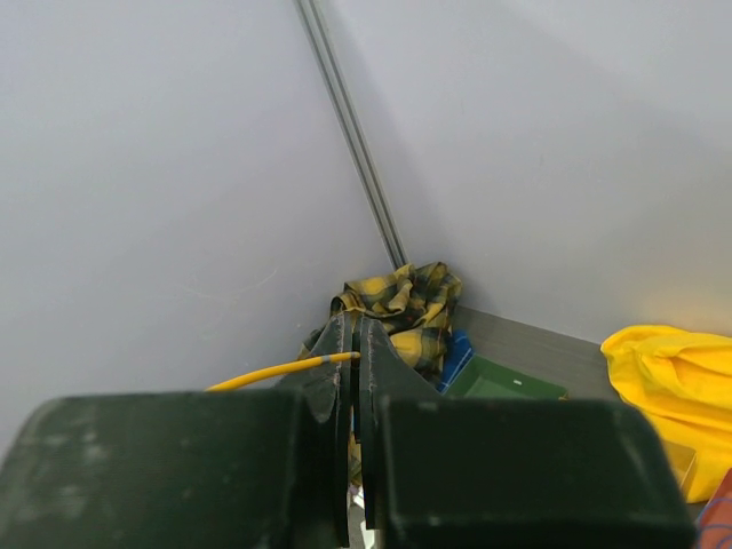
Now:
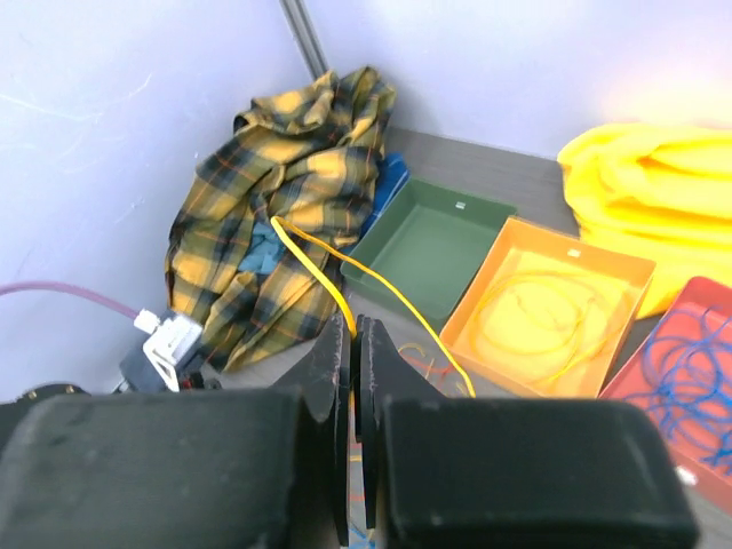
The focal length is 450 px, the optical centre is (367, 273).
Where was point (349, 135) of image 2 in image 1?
[423, 317]
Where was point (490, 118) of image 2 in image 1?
[541, 307]
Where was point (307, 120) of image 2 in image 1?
[391, 306]
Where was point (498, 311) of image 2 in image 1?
hidden
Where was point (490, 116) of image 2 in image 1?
[541, 305]
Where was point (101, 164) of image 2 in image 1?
[232, 332]
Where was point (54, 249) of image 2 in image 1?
hidden
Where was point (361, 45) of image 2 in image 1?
[435, 245]
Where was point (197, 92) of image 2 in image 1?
[307, 278]
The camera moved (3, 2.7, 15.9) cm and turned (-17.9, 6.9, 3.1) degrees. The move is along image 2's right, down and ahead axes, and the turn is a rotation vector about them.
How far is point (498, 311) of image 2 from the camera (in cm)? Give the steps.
Same point in image 1: hidden, so can't triangulate
Depth by eye ~ 59.9 cm
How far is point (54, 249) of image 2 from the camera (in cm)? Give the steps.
Same point in image 1: hidden, so can't triangulate
Depth by eye ~ 63.0 cm
